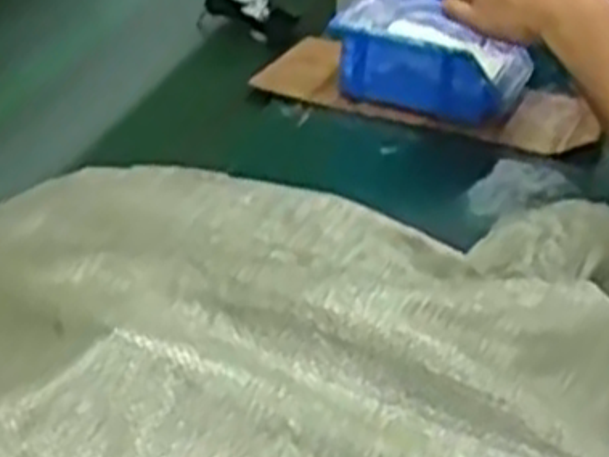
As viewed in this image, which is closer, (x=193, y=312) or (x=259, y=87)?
(x=193, y=312)

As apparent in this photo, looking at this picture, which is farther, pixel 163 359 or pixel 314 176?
pixel 314 176

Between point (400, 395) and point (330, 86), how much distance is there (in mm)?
520

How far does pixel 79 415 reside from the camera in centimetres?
53.0

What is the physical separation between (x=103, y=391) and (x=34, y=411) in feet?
0.103

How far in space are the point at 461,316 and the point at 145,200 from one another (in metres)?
0.227

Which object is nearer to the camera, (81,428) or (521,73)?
(81,428)

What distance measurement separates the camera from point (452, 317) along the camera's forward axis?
1.936 feet

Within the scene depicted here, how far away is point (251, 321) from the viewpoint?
588 mm

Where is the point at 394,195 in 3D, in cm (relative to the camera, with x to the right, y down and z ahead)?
(7.6, -2.8, 97.2)

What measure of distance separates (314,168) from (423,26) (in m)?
0.175

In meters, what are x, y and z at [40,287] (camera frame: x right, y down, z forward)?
(-0.133, 0.030, 0.595)

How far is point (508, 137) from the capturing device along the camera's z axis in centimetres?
102.1

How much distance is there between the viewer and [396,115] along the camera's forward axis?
1.021 m

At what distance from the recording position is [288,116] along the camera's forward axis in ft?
3.404

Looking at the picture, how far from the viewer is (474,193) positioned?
0.973 metres

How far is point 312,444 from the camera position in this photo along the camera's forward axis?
0.542m

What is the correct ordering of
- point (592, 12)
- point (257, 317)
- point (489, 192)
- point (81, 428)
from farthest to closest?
point (489, 192), point (592, 12), point (257, 317), point (81, 428)

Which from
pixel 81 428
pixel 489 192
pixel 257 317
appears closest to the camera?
pixel 81 428

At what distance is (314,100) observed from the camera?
1.044 metres

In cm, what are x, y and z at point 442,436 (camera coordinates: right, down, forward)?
(6.7, 10.2, 56.0)

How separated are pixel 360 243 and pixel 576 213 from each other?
0.192 m

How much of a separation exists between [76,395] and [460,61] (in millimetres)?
542
